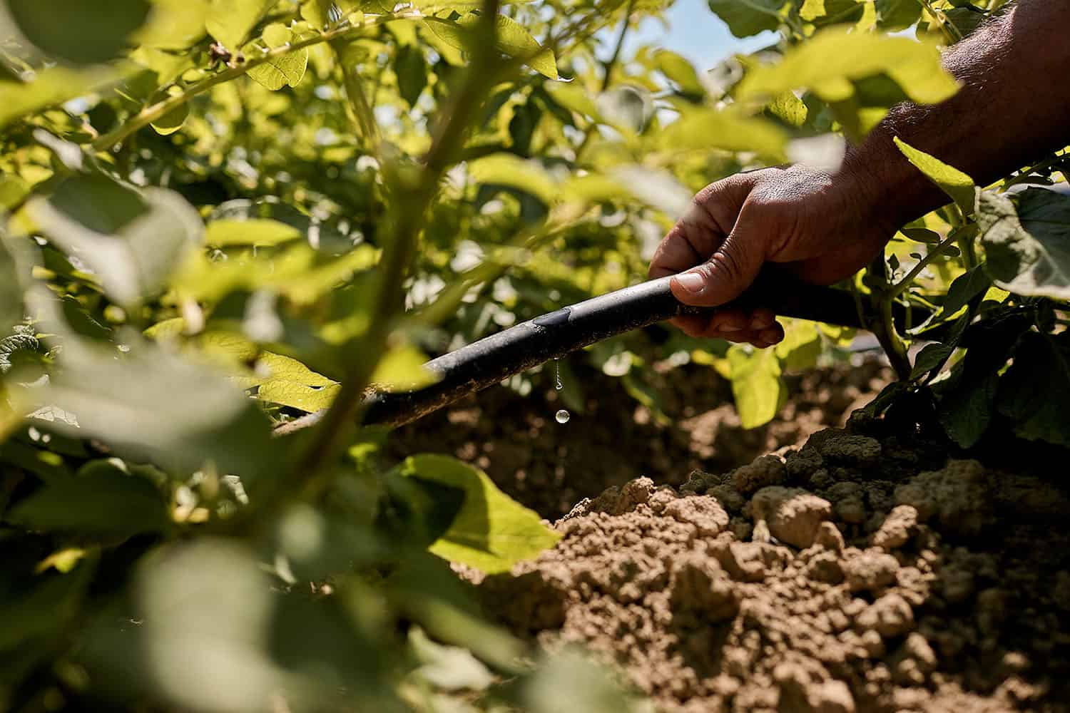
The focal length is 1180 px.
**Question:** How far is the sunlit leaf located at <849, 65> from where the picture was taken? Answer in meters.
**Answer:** Maybe 0.385 meters.

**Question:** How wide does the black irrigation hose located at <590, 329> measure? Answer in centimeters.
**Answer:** roughly 2.4 centimeters

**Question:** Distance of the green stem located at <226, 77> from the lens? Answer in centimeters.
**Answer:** The green stem located at <226, 77> sits about 55.6 centimeters away.

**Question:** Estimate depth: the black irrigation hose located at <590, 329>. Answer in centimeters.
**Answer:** Maybe 66.0 centimeters.

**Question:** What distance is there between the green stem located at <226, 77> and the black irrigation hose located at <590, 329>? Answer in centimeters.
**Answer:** 23.6 centimeters or so.

